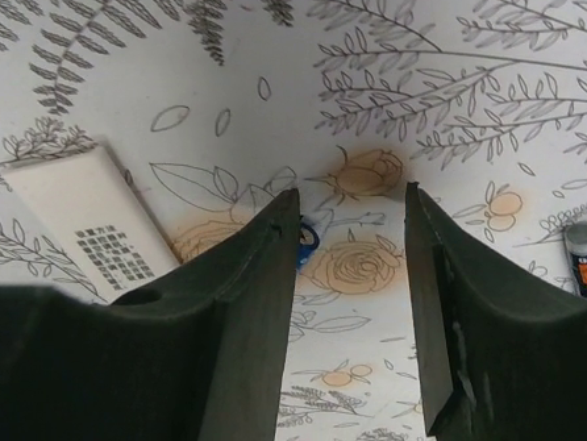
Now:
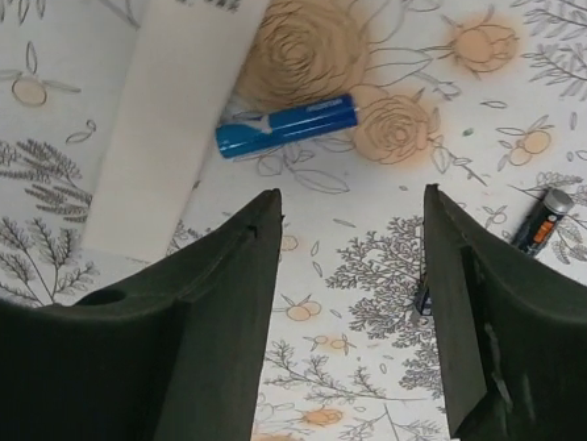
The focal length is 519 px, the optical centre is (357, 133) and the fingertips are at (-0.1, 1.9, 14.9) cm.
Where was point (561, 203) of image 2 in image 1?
[578, 244]
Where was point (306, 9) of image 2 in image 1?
[204, 237]
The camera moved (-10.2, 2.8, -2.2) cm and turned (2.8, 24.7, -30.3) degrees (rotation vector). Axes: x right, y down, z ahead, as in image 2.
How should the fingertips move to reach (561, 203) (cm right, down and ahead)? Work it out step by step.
In image 1: (578, 244)
Lens distortion: small
Without the rotation = (578, 244) rotated by (-2.8, -24.7, 30.3) degrees = (266, 299)
Disparity in x = 266 − 561 = -295 px
Pixels from centre = 266 − 357 = -91 px
Depth = (focal length × move right − pixels from centre × move ahead) / disparity = (519 × (-10.2) − (-91) × (-2.2)) / (-295) = (-5293.8 − 200.2) / (-295) = -5494 / (-295) = 18.6 cm
Right of the camera = (x − centre x) × depth / focal length = (561 − 357) × 18.6 / 519 = 7.3 cm
Down from the camera = (y − centre y) × depth / focal length = (203 − 133) × 18.6 / 519 = 2.5 cm
From the fingertips = (right, down, depth) − fingertips = (7.3, 2.5, 18.6) − (-0.1, 1.9, 14.9) = (7.4, 0.6, 3.7) cm
If I closed now, would that point be between the fingertips? no
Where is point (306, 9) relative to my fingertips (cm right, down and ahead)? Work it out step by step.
In image 1: (204, 237)
Lens distortion: small
Without the rotation = (204, 237) rotated by (-2.8, -24.7, 30.3) degrees = (-142, 107)
Disparity in x = -142 − 306 = -448 px
Pixels from centre = -142 − 357 = -499 px
Depth = (focal length × move right − pixels from centre × move ahead) / disparity = (519 × (-10.2) − (-499) × (-2.2)) / (-448) = (-5293.8 − 1097.8) / (-448) = -6391.6 / (-448) = 14.3 cm
Right of the camera = (x − centre x) × depth / focal length = (306 − 357) × 14.3 / 519 = -1.4 cm
Down from the camera = (y − centre y) × depth / focal length = (9 − 133) × 14.3 / 519 = -3.4 cm
From the fingertips = (right, down, depth) − fingertips = (-1.4, -3.4, 14.3) − (-0.1, 1.9, 14.9) = (-1.3, -5.3, -0.6) cm
If I closed now, would that point be between the fingertips? no
